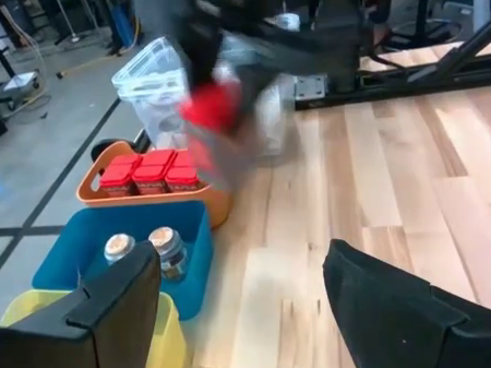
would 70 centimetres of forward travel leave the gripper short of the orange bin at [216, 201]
no
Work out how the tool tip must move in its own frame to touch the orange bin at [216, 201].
0.1 centimetres left, 10.7 centimetres down, 33.5 centimetres forward
